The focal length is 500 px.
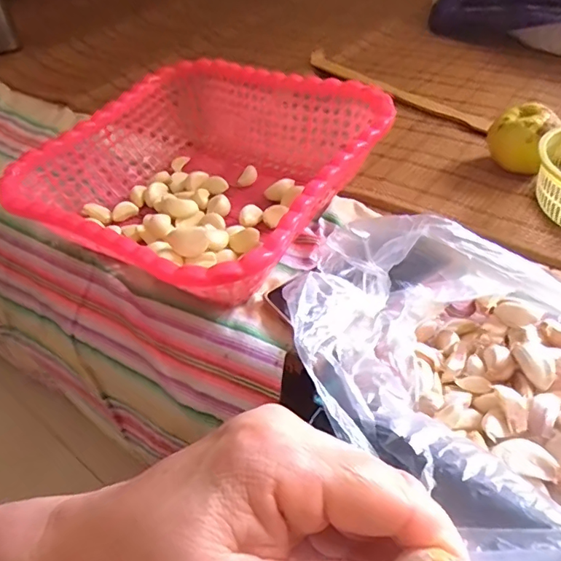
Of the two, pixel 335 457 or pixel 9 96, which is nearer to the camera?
pixel 335 457

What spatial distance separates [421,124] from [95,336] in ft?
1.55

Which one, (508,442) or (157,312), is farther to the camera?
(157,312)

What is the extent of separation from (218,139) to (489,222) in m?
0.34

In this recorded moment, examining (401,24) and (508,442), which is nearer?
(508,442)

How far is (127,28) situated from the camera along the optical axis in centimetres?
87.8

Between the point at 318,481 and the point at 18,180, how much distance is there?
42.3 centimetres

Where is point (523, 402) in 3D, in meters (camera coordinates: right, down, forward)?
(0.151, 0.076, 0.316)

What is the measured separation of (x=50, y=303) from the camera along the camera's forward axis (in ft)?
1.61

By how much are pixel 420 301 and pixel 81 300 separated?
1.037ft

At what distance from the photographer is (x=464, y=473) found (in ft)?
0.74

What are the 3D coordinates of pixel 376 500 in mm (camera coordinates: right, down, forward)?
(27, 62, 141)

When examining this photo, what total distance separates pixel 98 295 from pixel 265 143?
254 millimetres

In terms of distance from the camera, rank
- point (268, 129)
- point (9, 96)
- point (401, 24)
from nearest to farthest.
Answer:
point (268, 129) < point (9, 96) < point (401, 24)

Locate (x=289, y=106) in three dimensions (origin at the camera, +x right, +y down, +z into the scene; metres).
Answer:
(0.010, -0.192, 0.560)

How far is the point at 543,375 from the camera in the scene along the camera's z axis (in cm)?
32.5

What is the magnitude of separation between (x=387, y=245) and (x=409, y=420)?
0.15m

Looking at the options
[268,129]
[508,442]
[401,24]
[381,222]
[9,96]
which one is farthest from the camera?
[401,24]

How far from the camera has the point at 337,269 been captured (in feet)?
1.19

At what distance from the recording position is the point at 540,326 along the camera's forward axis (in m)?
0.36

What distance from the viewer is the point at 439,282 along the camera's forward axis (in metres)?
0.39

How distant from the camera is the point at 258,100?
57.8 cm

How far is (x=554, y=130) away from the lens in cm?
50.1
